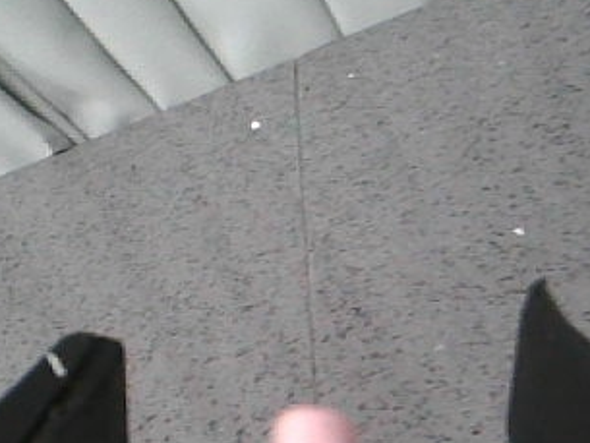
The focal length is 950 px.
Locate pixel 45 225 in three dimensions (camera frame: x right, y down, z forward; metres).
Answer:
(-0.139, 0.002, 0.535)

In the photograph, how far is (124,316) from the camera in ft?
1.481

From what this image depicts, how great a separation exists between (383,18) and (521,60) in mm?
102

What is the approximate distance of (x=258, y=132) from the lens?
0.510 meters

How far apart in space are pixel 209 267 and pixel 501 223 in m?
0.140

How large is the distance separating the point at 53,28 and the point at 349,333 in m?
0.257

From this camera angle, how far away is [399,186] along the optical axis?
0.433 m

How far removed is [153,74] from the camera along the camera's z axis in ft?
1.799

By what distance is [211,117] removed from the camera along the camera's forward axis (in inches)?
21.25

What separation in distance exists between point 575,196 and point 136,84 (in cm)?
28.0

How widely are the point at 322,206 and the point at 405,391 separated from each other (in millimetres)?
119

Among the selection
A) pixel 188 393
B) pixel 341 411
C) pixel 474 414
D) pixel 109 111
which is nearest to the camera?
pixel 474 414

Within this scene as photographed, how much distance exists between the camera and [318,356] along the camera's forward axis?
0.383 m

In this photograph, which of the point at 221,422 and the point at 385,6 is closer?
the point at 221,422

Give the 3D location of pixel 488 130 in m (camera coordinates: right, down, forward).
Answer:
(0.088, -0.041, 0.433)

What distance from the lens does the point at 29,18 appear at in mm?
514

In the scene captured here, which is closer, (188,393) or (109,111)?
(188,393)

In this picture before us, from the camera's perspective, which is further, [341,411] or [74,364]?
[341,411]

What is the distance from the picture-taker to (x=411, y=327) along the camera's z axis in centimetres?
37.3

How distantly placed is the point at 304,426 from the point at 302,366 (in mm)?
285

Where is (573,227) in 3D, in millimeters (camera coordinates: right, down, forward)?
(108, 2, 372)

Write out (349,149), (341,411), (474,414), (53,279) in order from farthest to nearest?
(53,279), (349,149), (341,411), (474,414)

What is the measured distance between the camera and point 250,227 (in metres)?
0.457
